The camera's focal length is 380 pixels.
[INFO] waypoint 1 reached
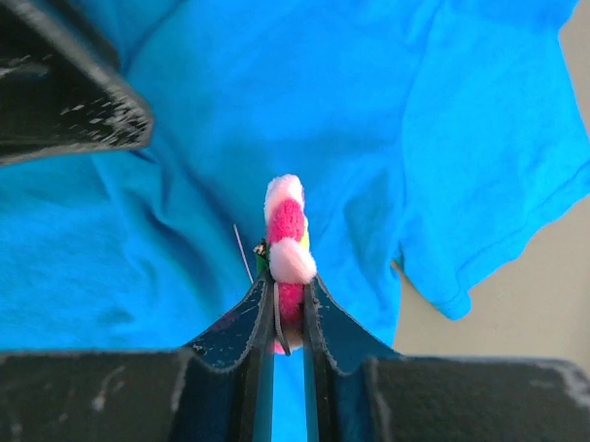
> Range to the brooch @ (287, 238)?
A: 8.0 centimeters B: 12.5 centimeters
B
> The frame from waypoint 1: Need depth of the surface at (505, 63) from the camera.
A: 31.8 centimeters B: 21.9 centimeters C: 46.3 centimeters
B
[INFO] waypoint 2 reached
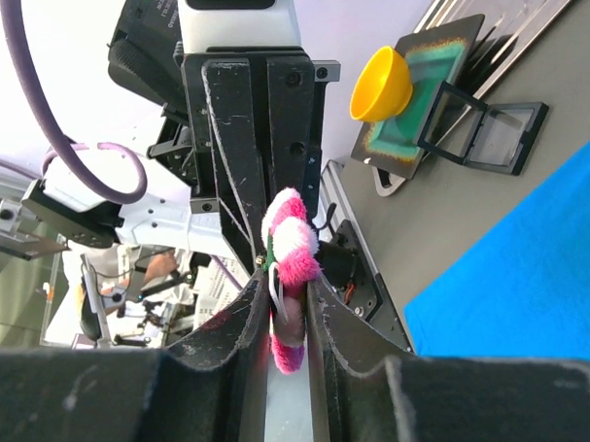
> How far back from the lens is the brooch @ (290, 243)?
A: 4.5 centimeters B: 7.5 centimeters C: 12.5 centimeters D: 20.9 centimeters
C
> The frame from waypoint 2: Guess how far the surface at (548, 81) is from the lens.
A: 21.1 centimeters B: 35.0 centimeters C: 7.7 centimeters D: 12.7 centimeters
B
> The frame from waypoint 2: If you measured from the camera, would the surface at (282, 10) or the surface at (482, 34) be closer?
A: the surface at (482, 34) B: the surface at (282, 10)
B
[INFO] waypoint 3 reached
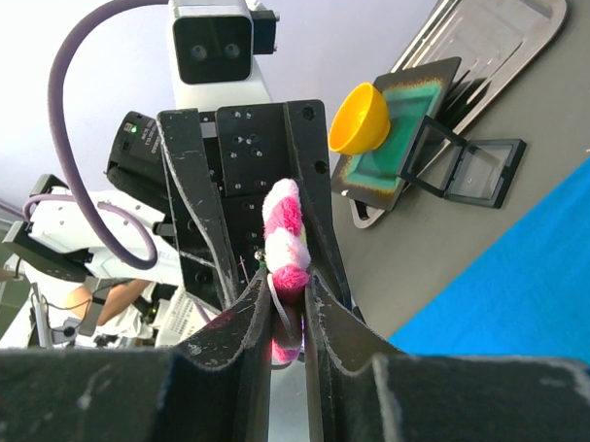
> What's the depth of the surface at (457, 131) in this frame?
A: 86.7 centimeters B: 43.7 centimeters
B
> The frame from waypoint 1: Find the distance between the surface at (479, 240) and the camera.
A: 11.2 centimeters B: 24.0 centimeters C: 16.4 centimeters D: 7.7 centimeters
B
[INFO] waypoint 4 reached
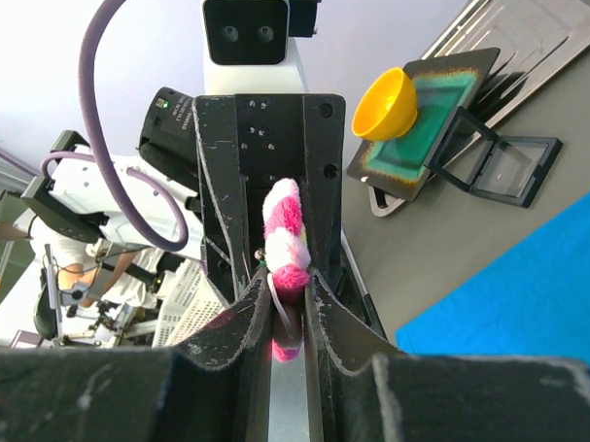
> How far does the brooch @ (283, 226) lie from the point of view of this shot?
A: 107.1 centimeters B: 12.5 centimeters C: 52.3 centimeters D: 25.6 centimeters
B
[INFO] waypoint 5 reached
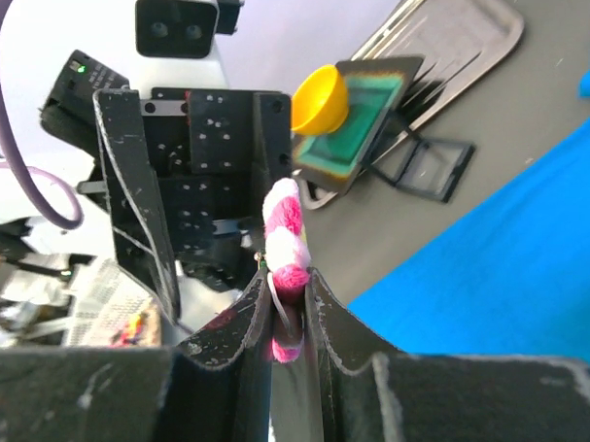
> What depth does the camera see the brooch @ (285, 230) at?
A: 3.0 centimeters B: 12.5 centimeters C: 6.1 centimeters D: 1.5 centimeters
B
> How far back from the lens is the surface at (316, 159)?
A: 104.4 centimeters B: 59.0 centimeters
B
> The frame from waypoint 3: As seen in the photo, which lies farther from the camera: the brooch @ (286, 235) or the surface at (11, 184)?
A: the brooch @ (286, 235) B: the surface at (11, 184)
B
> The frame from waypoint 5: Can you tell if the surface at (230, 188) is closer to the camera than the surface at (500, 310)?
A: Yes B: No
A
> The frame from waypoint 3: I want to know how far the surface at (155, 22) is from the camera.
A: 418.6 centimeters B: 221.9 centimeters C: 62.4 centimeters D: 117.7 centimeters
C
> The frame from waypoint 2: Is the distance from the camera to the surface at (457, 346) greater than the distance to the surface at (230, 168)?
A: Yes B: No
A
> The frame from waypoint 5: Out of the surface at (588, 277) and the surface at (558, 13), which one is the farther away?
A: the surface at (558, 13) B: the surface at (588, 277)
A
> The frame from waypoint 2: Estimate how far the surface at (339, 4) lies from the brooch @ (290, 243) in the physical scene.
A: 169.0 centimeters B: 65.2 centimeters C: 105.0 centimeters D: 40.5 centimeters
B
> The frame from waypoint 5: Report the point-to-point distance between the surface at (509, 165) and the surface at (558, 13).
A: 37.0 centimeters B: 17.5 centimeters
B
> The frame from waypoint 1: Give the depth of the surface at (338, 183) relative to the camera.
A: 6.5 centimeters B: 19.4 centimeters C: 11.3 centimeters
B
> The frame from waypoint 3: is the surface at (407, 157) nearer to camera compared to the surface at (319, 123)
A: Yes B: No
B
